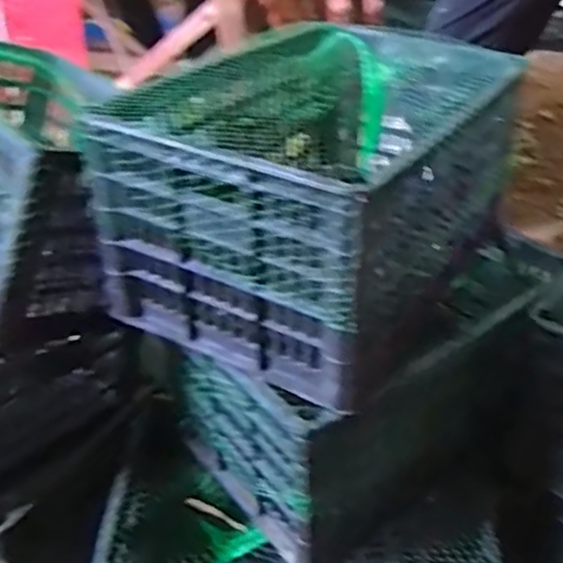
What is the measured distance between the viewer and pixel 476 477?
100.6 cm

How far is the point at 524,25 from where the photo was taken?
3.877 ft

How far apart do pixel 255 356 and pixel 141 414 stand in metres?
0.394

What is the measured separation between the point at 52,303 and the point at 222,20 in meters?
1.006

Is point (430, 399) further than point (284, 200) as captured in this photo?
Yes

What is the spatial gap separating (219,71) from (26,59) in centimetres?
48.7

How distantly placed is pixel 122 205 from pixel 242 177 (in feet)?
0.573

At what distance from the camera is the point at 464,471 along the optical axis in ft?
3.336

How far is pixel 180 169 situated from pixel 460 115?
0.259 m

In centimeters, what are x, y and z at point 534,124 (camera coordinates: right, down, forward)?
(105.2, -65.5, 264.5)

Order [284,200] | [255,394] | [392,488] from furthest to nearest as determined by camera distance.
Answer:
1. [392,488]
2. [255,394]
3. [284,200]

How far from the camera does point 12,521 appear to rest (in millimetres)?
853

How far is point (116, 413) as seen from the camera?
0.997m

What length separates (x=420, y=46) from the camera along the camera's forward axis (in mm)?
842

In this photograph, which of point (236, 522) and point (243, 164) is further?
point (236, 522)

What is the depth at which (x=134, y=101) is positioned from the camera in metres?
0.671

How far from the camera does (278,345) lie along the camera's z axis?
0.646 meters

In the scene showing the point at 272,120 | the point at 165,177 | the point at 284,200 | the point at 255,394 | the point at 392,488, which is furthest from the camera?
the point at 272,120

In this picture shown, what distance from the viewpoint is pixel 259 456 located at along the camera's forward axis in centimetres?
74.8

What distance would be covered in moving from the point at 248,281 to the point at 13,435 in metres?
0.445

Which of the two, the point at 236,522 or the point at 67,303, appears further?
the point at 236,522

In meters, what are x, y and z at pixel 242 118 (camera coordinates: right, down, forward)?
(-0.045, -0.198, 0.808)

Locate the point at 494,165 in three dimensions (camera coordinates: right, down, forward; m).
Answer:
(0.264, -0.144, 0.797)
